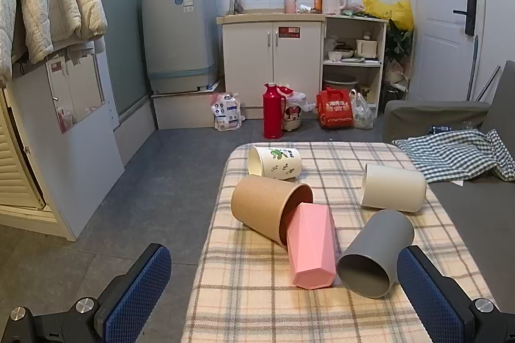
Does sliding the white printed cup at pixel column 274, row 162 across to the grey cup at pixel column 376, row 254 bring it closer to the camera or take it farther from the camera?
closer

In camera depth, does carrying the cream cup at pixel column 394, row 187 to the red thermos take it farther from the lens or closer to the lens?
farther

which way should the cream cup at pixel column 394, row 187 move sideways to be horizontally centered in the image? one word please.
left

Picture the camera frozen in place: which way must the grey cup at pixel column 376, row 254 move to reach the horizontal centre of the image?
left

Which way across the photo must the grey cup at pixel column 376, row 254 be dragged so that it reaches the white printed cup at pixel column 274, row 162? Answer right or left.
left

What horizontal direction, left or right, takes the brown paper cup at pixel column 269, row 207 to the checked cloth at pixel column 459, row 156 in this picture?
right

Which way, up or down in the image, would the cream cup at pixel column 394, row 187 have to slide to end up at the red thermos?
up

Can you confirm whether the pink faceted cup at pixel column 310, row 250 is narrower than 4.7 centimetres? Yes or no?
no

